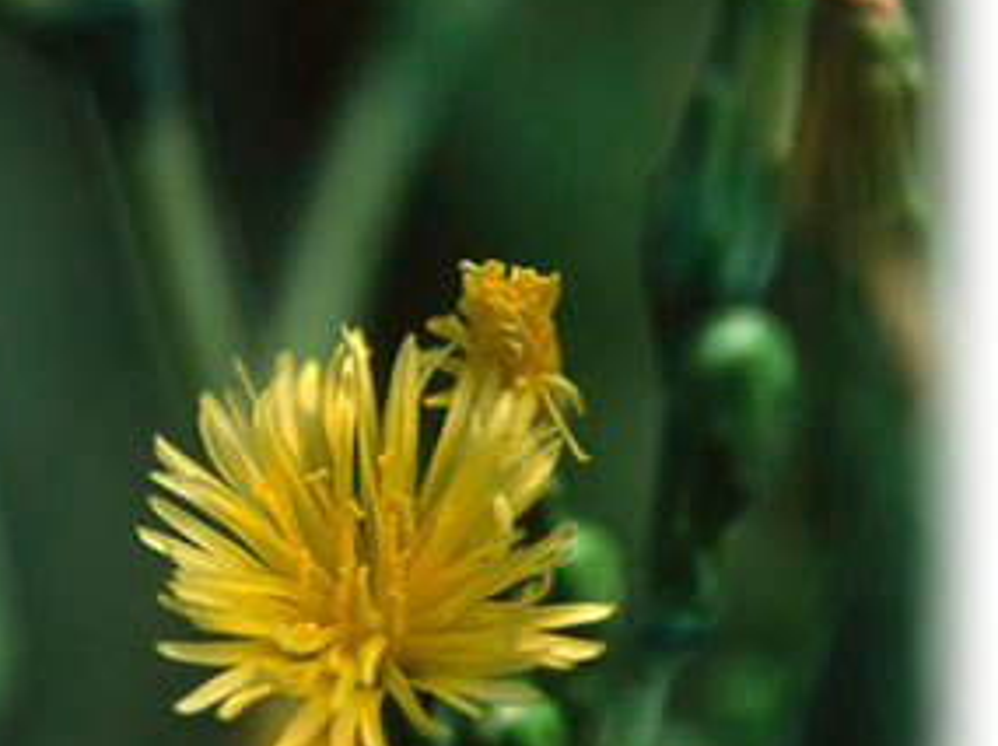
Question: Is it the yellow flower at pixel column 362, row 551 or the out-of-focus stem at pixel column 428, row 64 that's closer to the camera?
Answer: yellow flower

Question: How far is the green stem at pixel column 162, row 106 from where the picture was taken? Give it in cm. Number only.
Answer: 11.8

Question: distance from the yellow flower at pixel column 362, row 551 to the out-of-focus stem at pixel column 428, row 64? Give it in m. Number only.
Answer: 0.045

